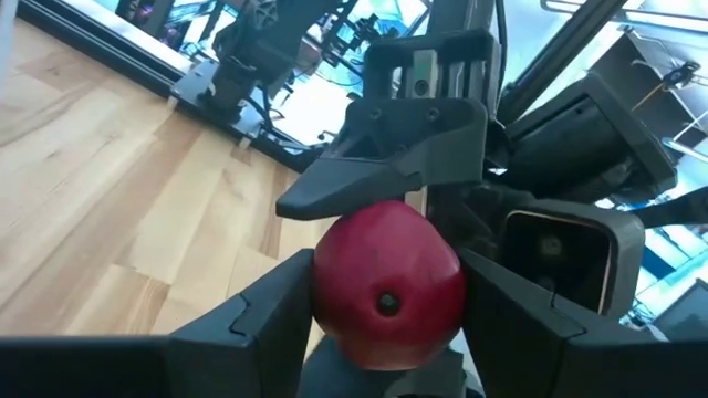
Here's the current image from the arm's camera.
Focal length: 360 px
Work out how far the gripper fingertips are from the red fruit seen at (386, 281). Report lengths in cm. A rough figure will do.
2 cm.
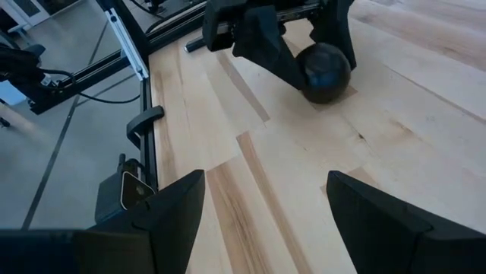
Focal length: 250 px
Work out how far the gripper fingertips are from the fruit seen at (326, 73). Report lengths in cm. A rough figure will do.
16 cm.
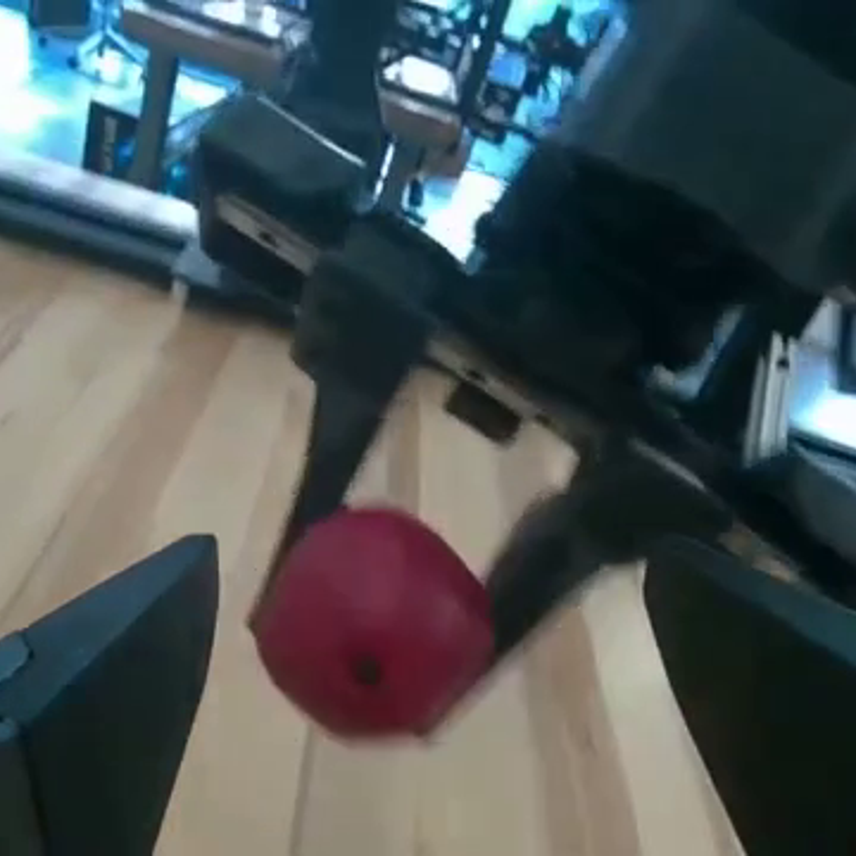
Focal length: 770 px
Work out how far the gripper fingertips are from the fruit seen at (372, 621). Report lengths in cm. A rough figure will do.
3 cm.
